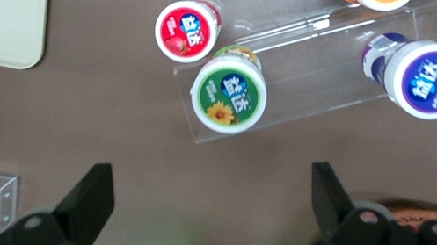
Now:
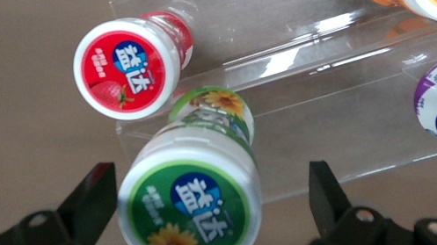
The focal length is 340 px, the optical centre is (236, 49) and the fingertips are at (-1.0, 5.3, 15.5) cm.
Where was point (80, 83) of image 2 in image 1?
[158, 38]
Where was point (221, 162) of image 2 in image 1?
[247, 69]
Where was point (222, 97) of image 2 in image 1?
[243, 50]
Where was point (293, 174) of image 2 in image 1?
[285, 106]
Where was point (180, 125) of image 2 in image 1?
[223, 55]
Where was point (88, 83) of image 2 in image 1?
[163, 38]
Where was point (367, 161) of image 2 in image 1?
[331, 99]
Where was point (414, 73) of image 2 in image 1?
[363, 43]
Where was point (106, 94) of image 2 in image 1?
[174, 45]
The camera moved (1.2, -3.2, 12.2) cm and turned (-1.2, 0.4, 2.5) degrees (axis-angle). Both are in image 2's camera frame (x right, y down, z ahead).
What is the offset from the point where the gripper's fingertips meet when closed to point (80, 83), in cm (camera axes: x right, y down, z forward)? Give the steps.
Same point in image 1: (158, 38)
Lens distortion: small
Without the rotation = (158, 38) rotated by (1.2, -0.4, -2.5) degrees = (155, 34)
Shift in x = 155 − 80 = 75 px
Pixels from centre = 155 − 236 = -81 px
Depth = (focal length × move right − pixels from centre × move ahead) / shift = (340 × 1.2 − (-81) × 12.2) / 75 = (408 − (-988.2)) / 75 = 1396.2 / 75 = 18.6 cm
Right of the camera = (x − centre x) × depth / focal length = (80 − 236) × 18.6 / 340 = -8.5 cm
Down from the camera = (y − centre y) × depth / focal length = (83 − 49) × 18.6 / 340 = 1.9 cm
Offset = (right, down, depth) − fingertips = (-8.5, 1.9, 18.6) − (-1.0, 5.3, 15.5) = (-7.5, -3.4, 3.1) cm
Would closing now pinch that exact spot? no
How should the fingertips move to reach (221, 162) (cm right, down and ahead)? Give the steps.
Same point in image 1: (247, 69)
Lens distortion: small
Without the rotation = (247, 69) rotated by (1.2, -0.4, -2.5) degrees = (245, 61)
Shift in y = 61 − 162 = -101 px
Pixels from centre = 61 − 49 = 12 px
Depth = (focal length × move down − pixels from centre × move ahead) / shift = (340 × (-3.2) − 12 × 12.2) / (-101) = (-1088 − 146.4) / (-101) = -1234.4 / (-101) = 12.2 cm
Right of the camera = (x − centre x) × depth / focal length = (221 − 236) × 12.2 / 340 = -0.5 cm
Down from the camera = (y − centre y) × depth / focal length = (162 − 49) × 12.2 / 340 = 4.1 cm
Offset = (right, down, depth) − fingertips = (-0.5, 4.1, 12.2) − (-1.0, 5.3, 15.5) = (0.5, -1.2, -3.3) cm
Would closing now pinch that exact spot? maybe
